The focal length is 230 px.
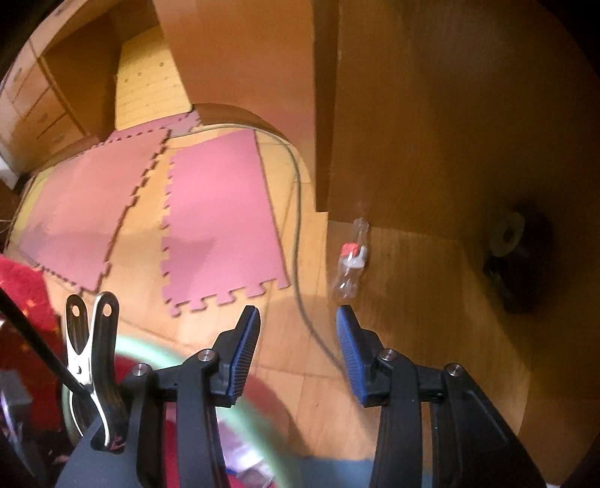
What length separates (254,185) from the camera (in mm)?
488

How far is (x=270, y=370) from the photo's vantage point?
0.350m

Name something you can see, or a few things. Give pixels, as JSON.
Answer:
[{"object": "grey cable", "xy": [297, 232]}, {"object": "metal clip", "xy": [90, 349]}, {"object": "clear plastic bottle", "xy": [351, 263]}]

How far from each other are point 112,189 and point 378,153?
747 millimetres

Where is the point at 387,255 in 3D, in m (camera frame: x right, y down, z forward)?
(0.113, 0.003, 0.287)

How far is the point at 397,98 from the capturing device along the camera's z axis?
0.129m

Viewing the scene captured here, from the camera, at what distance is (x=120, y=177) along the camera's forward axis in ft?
1.770

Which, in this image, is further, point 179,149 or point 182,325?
point 179,149

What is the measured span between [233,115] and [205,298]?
0.492m

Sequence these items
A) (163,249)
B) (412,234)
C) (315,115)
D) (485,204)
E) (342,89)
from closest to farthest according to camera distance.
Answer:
(342,89) → (315,115) → (485,204) → (412,234) → (163,249)

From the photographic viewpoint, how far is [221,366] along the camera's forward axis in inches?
3.02

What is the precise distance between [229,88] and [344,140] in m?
0.400

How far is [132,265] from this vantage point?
0.436 m

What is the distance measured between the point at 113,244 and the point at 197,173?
0.298 m

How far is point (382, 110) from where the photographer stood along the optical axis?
0.144 meters

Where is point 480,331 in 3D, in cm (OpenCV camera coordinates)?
(25.2, 11.1, 23.7)

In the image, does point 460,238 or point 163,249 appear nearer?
point 460,238

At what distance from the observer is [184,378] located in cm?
6.5
